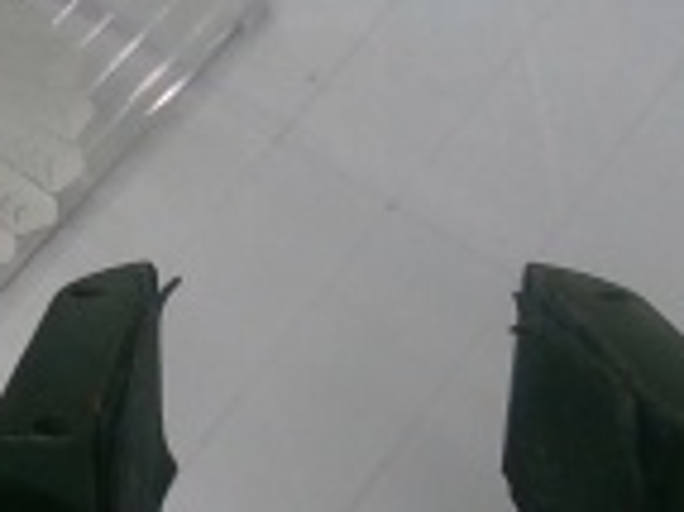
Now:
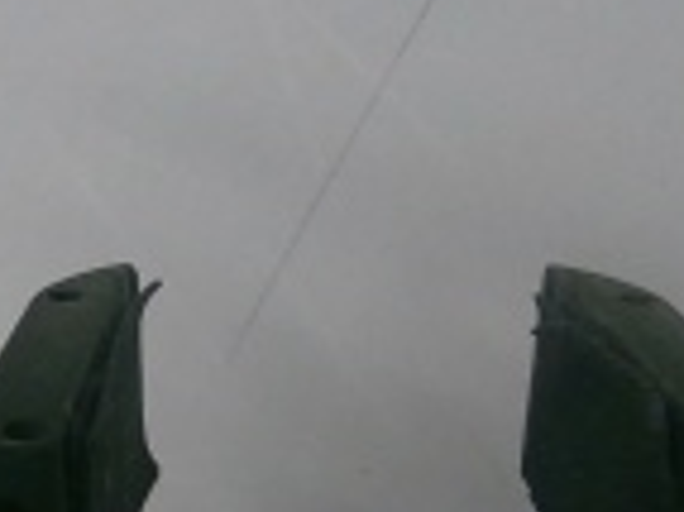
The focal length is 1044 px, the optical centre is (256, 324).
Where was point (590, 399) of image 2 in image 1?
on the gripper
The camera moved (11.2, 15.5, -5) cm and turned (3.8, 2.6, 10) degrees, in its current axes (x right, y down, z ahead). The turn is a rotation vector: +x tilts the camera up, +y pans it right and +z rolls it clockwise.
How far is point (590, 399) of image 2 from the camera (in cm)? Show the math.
Match in image 1: it moves with the camera, so can't triangulate
Depth by eye ≈ 8.9 cm
